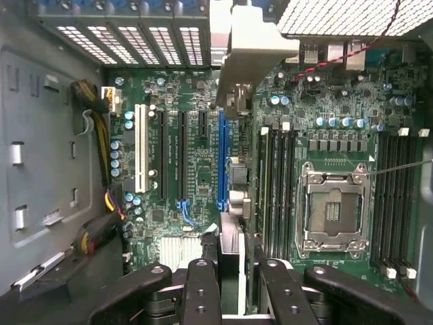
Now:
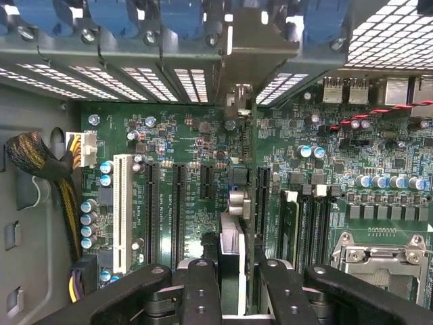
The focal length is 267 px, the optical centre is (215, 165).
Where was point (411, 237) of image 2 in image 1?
[357, 165]
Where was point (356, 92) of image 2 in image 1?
[309, 55]
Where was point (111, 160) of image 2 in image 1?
[133, 109]
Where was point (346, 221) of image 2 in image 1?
[308, 154]
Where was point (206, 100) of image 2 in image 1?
[201, 63]
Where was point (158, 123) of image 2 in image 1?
[166, 83]
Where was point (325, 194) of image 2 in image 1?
[288, 129]
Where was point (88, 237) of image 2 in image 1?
[116, 168]
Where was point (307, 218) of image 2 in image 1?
[278, 151]
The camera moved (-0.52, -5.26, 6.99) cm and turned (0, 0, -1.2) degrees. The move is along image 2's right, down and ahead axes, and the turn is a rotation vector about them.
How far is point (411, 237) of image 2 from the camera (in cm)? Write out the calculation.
In image 1: (357, 165)
Lens distortion: small
Without the rotation = (357, 165) rotated by (0, 0, 1.2) degrees = (357, 168)
Disparity in y = 168 - 237 = -69 px
Pixels from centre = 168 - 165 = 3 px
Depth = (focal length * move down - pixels from centre * move ahead) / disparity = (267 * (-5.26) - 3 * 6.99) / (-69) = (-1404.42 - 20.97) / (-69) = -1425.39 / (-69) = 20.7 cm
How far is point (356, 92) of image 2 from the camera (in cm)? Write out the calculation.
In image 1: (309, 55)
Lens distortion: small
Without the rotation = (309, 55) rotated by (0, 0, 1.2) degrees = (311, 57)
Disparity in x = 311 - 356 = -45 px
Pixels from centre = 311 - 215 = 96 px
Depth = (focal length * move right - pixels from centre * move ahead) / disparity = (267 * (-0.52) - 96 * 6.99) / (-45) = (-138.84 - 671.04) / (-45) = -809.88 / (-45) = 18.0 cm
